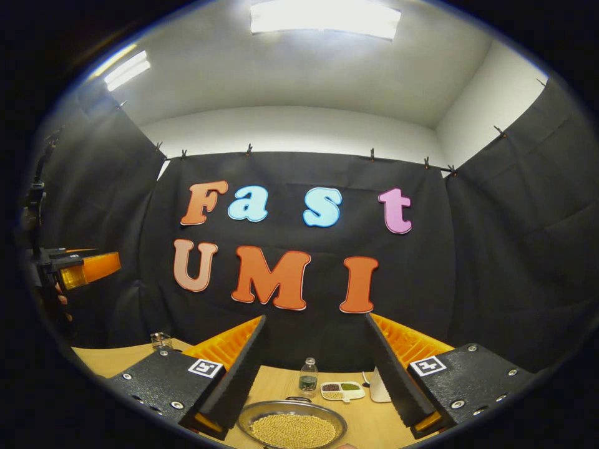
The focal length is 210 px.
So which is further, point (440, 188) or point (412, 131)?
=> The farther one is point (412, 131).
So which is further, point (460, 177) or point (312, 121)?
=> The farther one is point (312, 121).
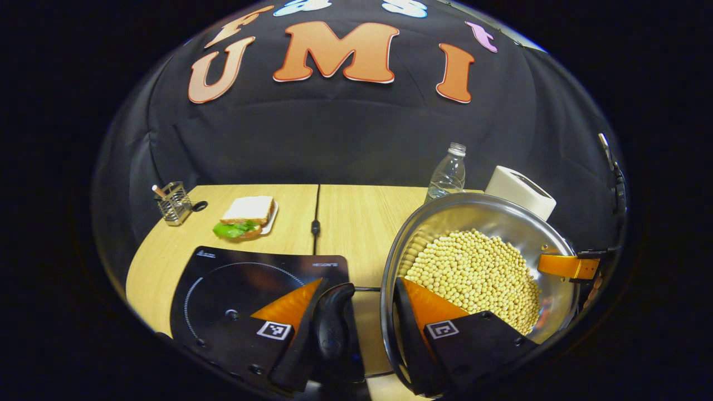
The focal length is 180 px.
So which is further, point (265, 99) or point (402, 121)?
=> The farther one is point (402, 121).
So which is further, point (455, 153) or point (482, 185)?
=> The farther one is point (482, 185).
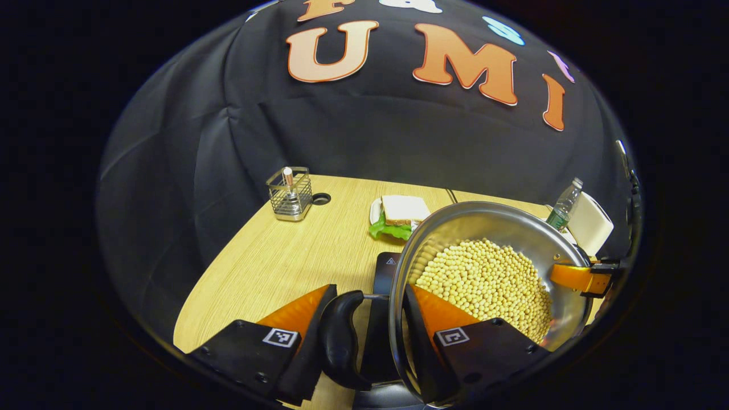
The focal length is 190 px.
So which is further, point (409, 154) or point (499, 262)?
=> The farther one is point (409, 154).
So which is further, point (394, 74) or point (368, 147)?
=> The farther one is point (368, 147).
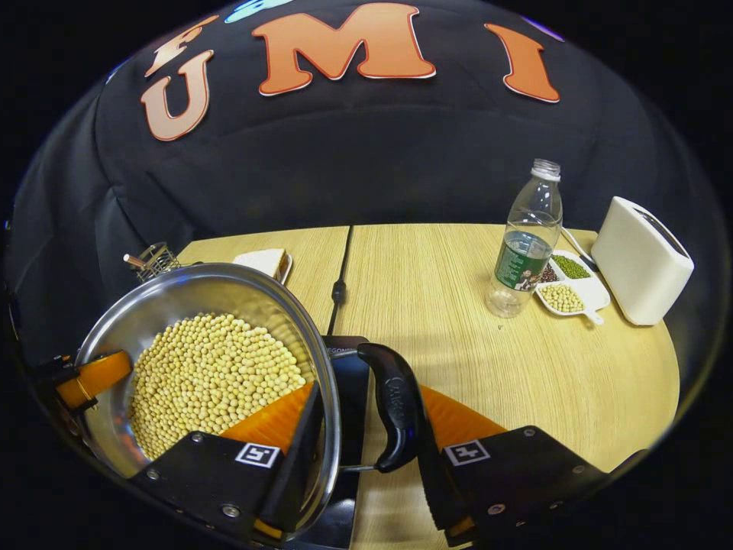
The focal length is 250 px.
So which is further, point (353, 453) or point (289, 405)?
=> The farther one is point (353, 453).
So which is further, point (183, 345) or point (470, 195)?
=> The farther one is point (470, 195).
